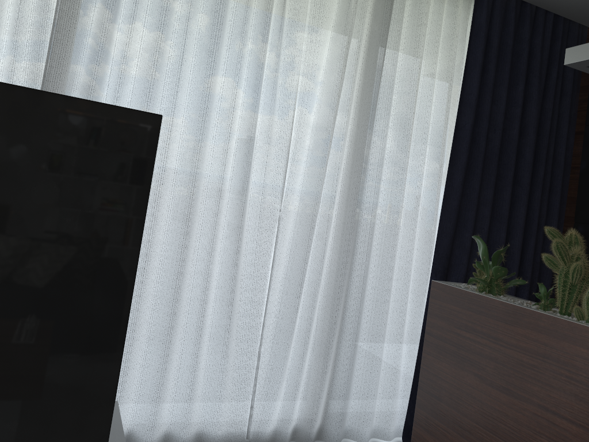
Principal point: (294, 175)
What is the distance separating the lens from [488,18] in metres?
2.87

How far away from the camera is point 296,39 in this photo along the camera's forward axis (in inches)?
97.5

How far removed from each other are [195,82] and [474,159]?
1608 millimetres

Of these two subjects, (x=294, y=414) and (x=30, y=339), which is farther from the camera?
(x=294, y=414)

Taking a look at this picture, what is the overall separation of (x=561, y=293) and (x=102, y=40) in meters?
1.90

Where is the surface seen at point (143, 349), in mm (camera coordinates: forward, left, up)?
(2238, 665, -766)

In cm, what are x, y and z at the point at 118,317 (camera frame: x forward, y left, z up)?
(90, 31, -25)

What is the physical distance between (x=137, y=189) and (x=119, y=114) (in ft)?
0.45

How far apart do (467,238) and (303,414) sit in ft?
4.19

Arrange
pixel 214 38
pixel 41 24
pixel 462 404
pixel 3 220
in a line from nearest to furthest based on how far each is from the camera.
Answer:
pixel 3 220
pixel 462 404
pixel 41 24
pixel 214 38

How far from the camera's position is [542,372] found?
4.72 feet

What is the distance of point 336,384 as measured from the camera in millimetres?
2594

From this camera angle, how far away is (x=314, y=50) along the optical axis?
8.28 ft

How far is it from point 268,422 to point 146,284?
90 cm

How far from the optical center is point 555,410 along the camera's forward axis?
1385mm

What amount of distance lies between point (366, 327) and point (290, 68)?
4.59ft

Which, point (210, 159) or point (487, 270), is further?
point (210, 159)

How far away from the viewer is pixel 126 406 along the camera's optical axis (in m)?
2.19

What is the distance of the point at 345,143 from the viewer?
2.60m

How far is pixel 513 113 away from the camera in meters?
2.98

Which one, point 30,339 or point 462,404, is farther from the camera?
point 462,404

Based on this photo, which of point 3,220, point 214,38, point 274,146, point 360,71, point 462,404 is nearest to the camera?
point 3,220

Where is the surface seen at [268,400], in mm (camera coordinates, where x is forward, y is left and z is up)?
(2431, 125, -1077)
